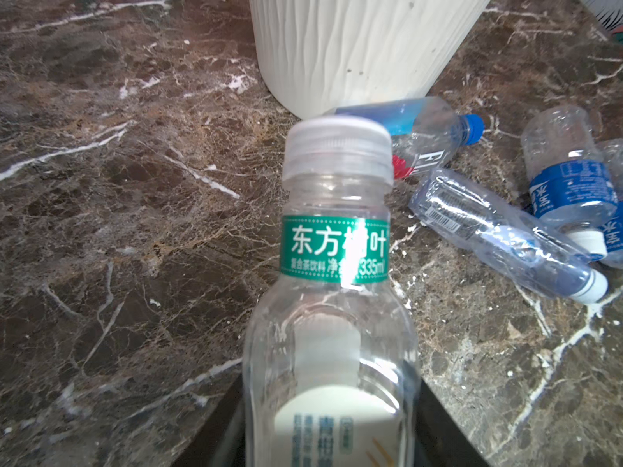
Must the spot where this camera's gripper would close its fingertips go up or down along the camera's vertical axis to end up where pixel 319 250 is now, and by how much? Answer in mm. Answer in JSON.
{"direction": "up", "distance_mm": 43}

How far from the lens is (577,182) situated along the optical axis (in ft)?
0.787

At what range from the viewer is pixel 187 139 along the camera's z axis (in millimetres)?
275

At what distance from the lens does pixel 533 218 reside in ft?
0.750

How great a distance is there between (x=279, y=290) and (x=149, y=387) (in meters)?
0.177

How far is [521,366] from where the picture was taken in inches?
9.14

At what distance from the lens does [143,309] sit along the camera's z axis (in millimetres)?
218

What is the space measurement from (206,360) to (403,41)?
0.276 meters

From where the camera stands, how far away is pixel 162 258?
0.764 feet

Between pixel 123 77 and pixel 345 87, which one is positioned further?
pixel 123 77

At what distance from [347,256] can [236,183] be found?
210 mm

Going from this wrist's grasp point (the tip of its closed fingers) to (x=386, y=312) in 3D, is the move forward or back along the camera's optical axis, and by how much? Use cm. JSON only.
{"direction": "back", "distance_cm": 1.7}

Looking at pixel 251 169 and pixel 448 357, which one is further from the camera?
pixel 251 169

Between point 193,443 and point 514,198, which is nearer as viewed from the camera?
point 193,443

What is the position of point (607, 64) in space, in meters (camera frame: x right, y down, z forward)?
(0.518, -0.276, 0.419)

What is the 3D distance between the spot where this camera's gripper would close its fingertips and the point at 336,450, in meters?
0.027

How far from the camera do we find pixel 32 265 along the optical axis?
0.221 m

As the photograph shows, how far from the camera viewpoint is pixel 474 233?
0.743 ft

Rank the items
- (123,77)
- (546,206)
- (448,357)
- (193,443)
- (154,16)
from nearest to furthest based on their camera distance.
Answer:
(193,443)
(448,357)
(546,206)
(123,77)
(154,16)

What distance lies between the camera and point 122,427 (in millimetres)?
192

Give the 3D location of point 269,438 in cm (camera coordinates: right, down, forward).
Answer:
(-1.1, 5.0, 7.2)

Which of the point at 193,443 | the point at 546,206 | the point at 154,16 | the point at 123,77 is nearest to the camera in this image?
the point at 193,443

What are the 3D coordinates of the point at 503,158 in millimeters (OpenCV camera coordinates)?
(245, -90, 317)

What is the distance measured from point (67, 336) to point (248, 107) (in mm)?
248

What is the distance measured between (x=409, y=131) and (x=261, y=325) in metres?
0.217

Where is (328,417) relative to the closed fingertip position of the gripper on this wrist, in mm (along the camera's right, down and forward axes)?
(0, -3, -26)

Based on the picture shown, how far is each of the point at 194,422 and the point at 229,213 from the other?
154 millimetres
